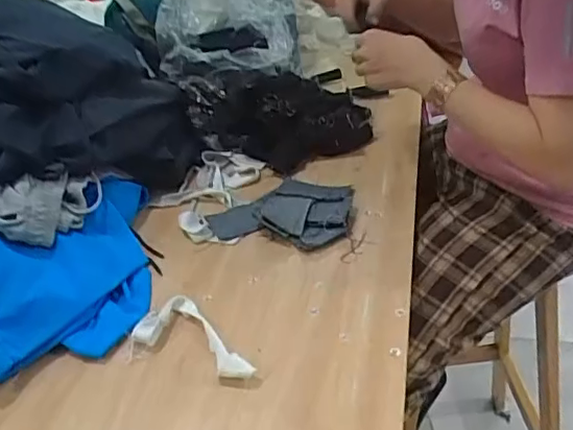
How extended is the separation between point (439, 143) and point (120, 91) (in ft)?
1.687

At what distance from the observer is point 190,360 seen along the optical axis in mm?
657

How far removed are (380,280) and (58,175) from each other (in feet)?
1.481

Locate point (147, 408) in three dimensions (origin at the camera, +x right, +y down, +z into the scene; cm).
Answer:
(-14.5, 20.2, 61.5)

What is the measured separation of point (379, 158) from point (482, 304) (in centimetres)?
31.4

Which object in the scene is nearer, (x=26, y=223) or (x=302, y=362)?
(x=302, y=362)

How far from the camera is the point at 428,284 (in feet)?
2.462

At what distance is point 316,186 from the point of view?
93.1 cm

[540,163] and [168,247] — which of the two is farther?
[168,247]

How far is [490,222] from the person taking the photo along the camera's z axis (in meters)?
0.774

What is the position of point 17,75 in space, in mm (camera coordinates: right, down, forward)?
(-365, -189, 800)

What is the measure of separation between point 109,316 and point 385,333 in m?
0.334

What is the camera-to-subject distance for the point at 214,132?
1014mm

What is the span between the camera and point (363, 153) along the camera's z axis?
39.11 inches

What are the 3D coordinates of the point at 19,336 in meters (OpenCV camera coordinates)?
(-0.299, 0.136, 0.660)

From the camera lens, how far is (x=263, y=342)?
67.2cm

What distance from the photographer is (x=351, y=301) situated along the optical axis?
0.723m

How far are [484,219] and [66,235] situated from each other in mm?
547

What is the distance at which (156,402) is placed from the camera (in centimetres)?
62.0

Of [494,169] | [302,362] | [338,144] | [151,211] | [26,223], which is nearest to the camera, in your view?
[302,362]

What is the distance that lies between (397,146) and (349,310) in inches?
15.25

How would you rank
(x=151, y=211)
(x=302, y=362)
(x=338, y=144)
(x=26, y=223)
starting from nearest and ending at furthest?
(x=302, y=362) → (x=26, y=223) → (x=151, y=211) → (x=338, y=144)

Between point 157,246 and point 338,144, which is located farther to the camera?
point 338,144
